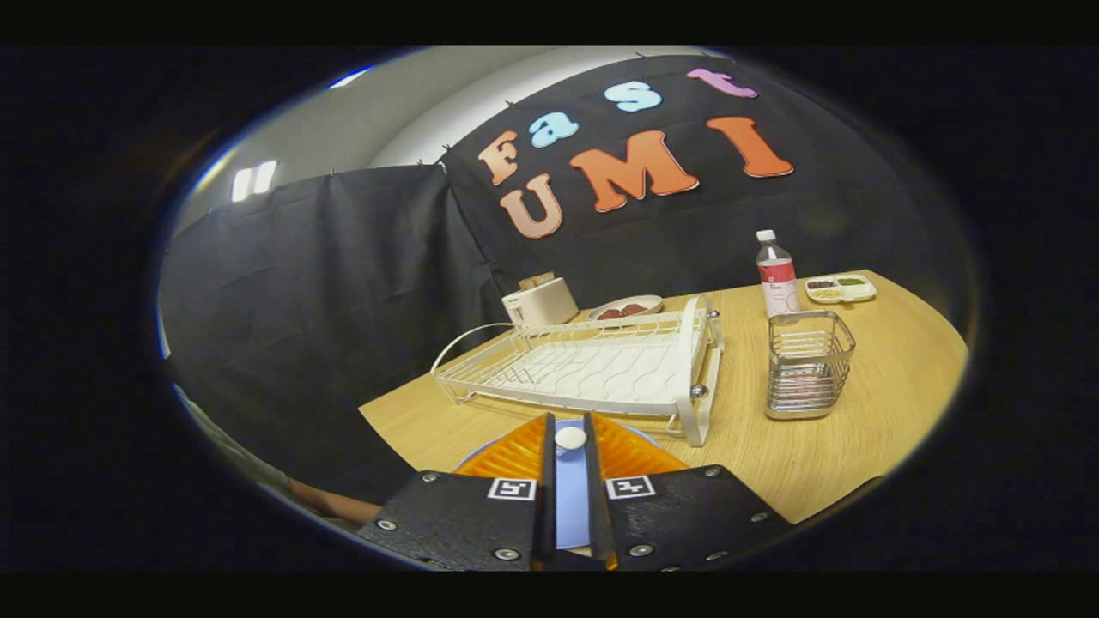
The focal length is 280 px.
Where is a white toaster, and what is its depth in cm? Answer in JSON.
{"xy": [538, 301], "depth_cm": 73.6}
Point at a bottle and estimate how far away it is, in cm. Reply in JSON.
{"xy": [777, 274], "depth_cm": 33.2}
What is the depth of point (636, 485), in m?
0.068
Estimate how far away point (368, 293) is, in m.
0.898
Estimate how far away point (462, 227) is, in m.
1.115
